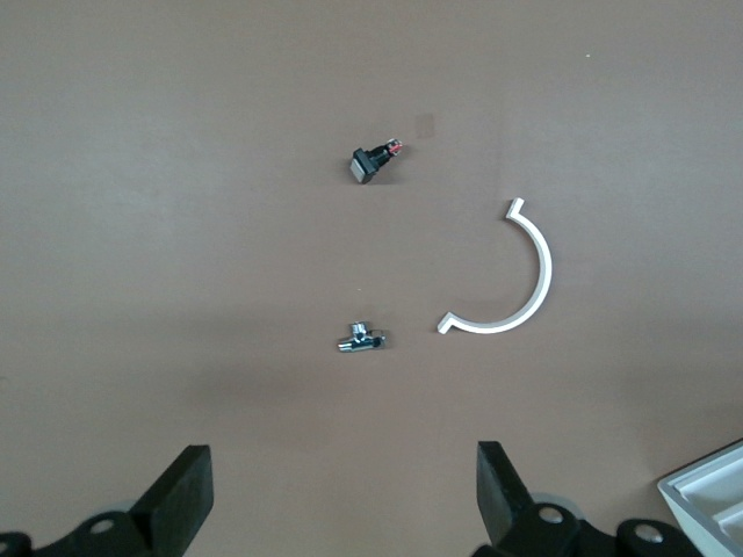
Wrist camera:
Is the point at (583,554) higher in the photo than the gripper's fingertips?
No.

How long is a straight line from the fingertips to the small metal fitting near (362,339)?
Approximately 423 millimeters.

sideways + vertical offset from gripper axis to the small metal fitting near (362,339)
7 millimeters left, 47 millimeters down.

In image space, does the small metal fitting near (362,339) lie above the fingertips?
Yes.

